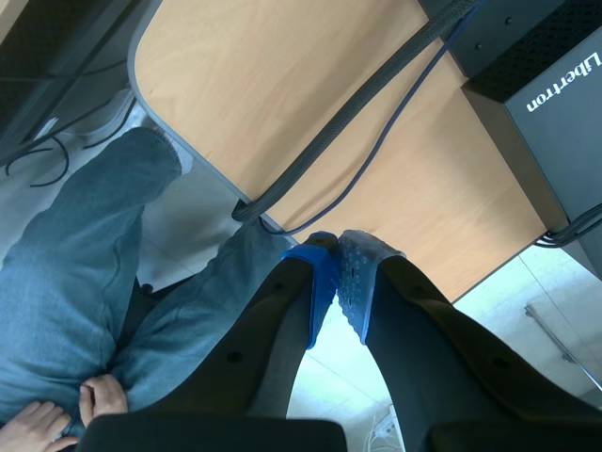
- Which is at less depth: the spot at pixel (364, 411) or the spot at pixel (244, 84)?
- The spot at pixel (244, 84)
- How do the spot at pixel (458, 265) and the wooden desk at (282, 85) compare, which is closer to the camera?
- The wooden desk at (282, 85)
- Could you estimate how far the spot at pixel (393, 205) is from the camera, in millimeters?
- About 409mm
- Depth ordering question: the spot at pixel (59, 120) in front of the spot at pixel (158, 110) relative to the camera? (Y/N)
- N
